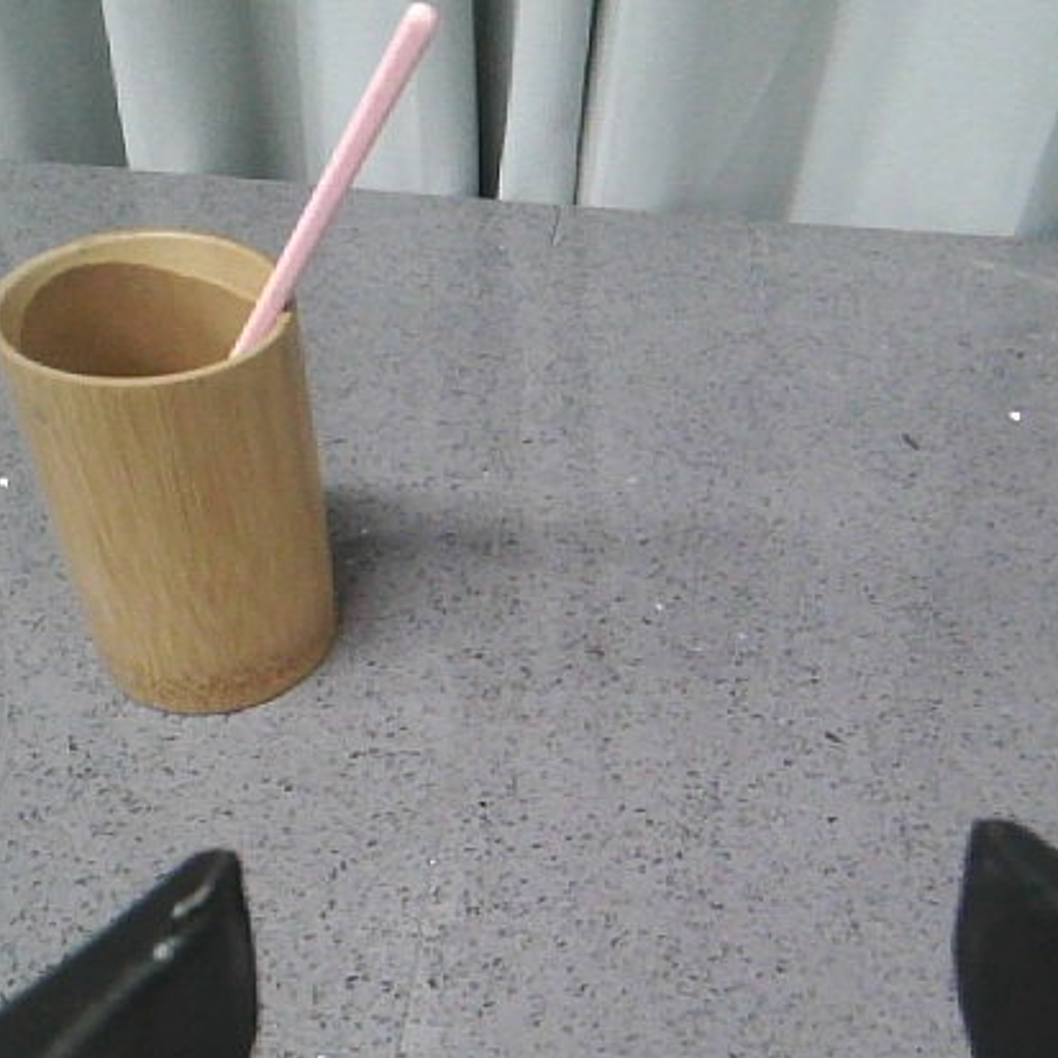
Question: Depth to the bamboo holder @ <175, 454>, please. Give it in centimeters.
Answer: About 33.2 cm from the camera.

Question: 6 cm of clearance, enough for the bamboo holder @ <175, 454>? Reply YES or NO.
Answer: NO.

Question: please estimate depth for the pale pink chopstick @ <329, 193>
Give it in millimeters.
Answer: Around 323 mm.

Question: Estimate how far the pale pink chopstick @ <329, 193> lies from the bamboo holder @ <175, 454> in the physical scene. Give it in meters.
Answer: 0.079 m or so.

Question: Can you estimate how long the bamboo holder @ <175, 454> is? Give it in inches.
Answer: Approximately 5.8 in.

